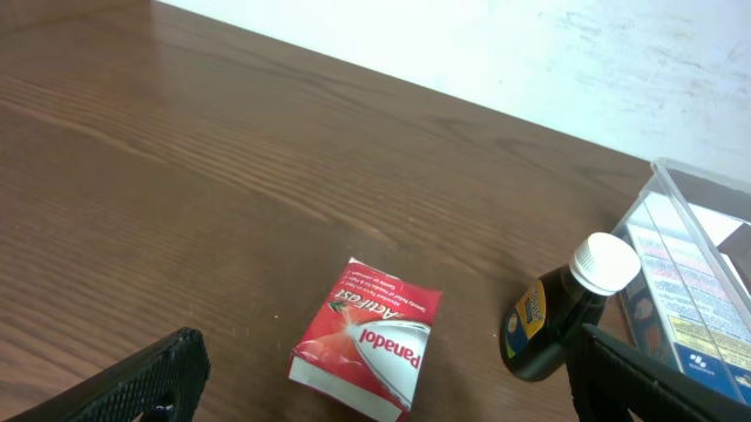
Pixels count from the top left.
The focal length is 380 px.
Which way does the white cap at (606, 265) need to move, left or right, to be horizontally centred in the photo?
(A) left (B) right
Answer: A
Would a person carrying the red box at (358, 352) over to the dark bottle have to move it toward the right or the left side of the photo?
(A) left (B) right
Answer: B
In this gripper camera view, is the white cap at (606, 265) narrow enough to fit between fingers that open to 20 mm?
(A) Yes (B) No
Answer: B
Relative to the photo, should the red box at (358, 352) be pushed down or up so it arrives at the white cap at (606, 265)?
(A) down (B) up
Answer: B
